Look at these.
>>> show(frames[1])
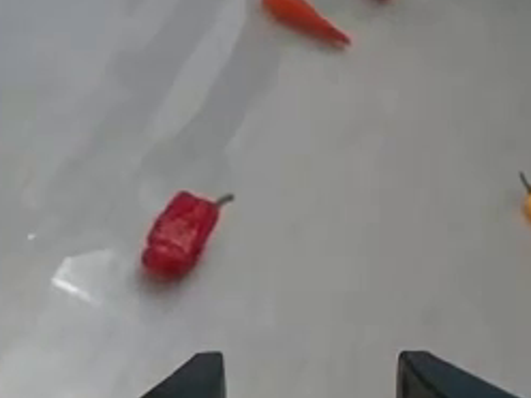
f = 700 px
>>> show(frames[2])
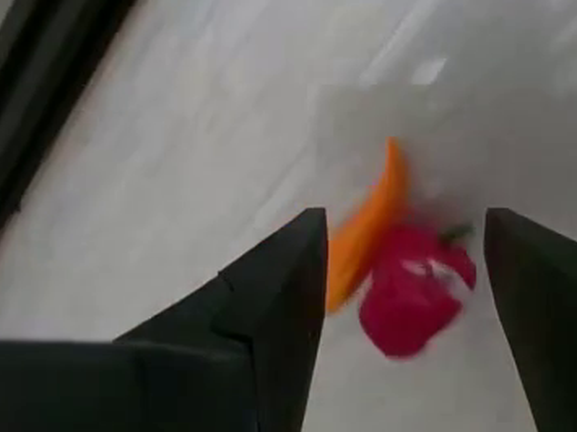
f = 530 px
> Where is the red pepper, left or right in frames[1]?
left
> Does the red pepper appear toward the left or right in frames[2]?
right
